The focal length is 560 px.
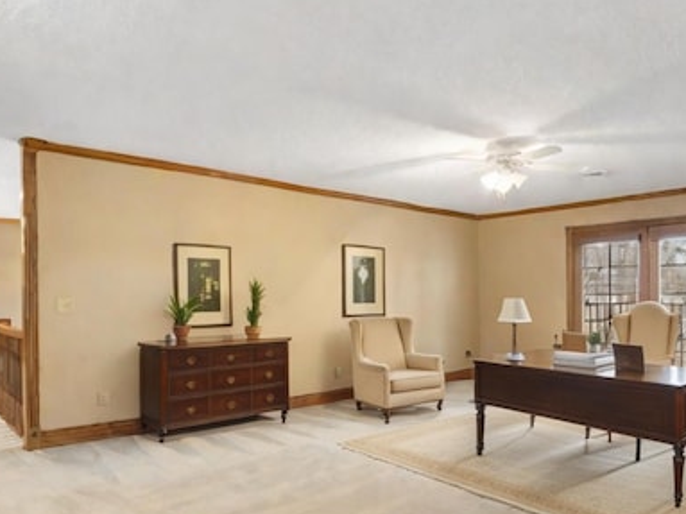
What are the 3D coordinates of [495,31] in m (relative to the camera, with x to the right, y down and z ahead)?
(0.70, -1.02, 2.60)

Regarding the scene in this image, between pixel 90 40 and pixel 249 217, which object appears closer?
pixel 90 40

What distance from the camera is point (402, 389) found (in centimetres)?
540

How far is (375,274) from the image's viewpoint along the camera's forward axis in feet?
22.3

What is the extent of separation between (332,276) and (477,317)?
2718 millimetres

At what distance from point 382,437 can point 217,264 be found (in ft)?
7.49

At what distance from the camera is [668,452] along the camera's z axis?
4102 mm

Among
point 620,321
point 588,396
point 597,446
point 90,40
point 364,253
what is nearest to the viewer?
point 90,40

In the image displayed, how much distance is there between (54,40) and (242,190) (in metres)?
3.00

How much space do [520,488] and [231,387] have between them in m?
2.65

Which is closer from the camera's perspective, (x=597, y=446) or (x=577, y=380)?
(x=577, y=380)

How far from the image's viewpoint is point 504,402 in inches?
158

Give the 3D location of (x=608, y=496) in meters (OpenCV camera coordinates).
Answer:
(1.60, 1.45, 3.25)

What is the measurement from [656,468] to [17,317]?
9600mm

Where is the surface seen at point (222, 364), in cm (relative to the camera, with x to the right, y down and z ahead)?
(-107, 96, 493)

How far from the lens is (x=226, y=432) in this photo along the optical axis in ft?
15.9

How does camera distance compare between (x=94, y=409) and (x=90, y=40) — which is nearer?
(x=90, y=40)

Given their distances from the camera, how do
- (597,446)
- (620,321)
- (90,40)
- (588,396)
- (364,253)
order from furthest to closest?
(364,253)
(620,321)
(597,446)
(588,396)
(90,40)

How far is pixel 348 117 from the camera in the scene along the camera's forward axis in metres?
3.80

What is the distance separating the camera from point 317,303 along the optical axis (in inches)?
245

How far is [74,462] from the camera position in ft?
13.1

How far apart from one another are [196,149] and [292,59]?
2014 mm

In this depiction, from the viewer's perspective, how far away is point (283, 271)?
594cm
